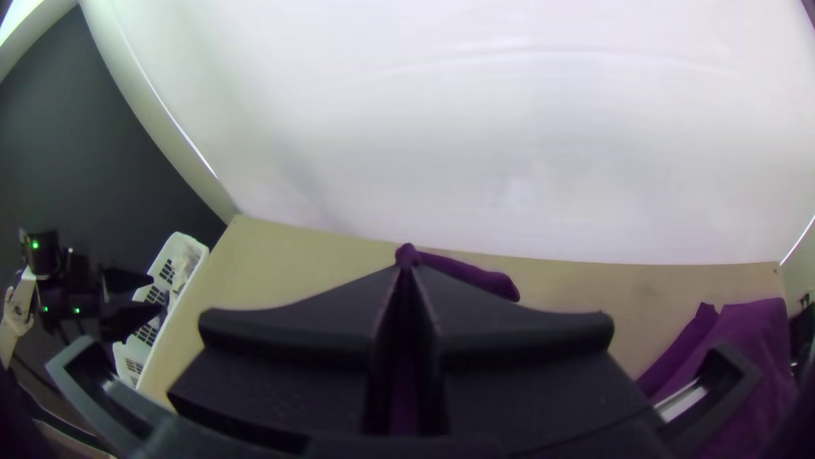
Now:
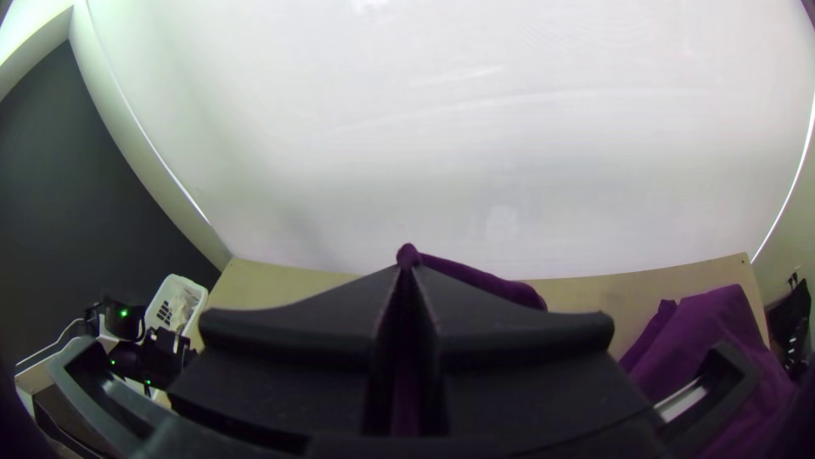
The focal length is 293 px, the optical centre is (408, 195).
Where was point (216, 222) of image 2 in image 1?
[223, 177]
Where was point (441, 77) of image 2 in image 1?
[473, 17]
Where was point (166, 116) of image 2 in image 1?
[173, 67]
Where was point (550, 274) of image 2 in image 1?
[574, 255]
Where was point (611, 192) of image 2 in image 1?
[652, 172]
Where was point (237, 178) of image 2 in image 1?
[243, 129]
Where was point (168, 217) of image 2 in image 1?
[177, 172]
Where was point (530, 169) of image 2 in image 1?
[567, 134]
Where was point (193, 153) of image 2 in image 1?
[200, 104]
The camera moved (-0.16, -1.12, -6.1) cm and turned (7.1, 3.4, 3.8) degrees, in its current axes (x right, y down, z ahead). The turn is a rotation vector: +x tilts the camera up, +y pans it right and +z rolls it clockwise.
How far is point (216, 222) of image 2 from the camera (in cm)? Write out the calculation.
Match in image 1: (223, 177)
Lens distortion: too large to triangulate
Estimated depth ≈ 93.0 cm
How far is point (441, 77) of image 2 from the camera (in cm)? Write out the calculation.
Match in image 1: (473, 17)
Lens distortion: too large to triangulate
Estimated depth ≈ 37.1 cm
